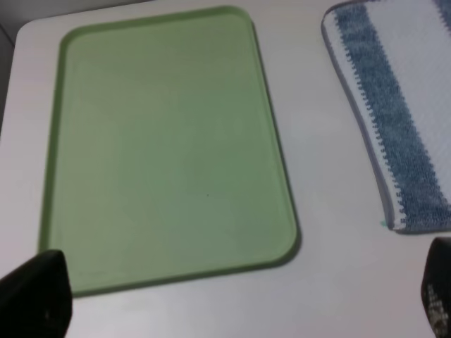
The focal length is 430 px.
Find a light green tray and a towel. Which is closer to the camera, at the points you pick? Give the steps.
Light green tray: pixel (166, 188), depth ≈ 44.9 cm
Towel: pixel (389, 46), depth ≈ 52.5 cm
Depths: 44.9 < 52.5
Closer to the camera: light green tray
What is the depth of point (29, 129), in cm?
50.5
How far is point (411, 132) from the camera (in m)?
0.453
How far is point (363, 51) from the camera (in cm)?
51.8
